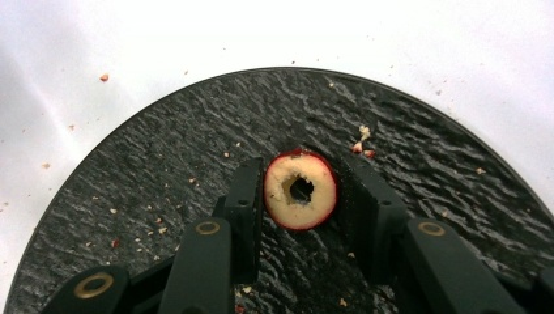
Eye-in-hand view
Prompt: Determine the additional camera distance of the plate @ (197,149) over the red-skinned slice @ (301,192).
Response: 1.3 inches

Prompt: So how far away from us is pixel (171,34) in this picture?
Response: 6.2 inches

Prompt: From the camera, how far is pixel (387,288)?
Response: 4.1 inches

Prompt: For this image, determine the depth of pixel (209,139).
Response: 4.8 inches

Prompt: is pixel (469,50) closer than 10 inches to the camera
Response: Yes

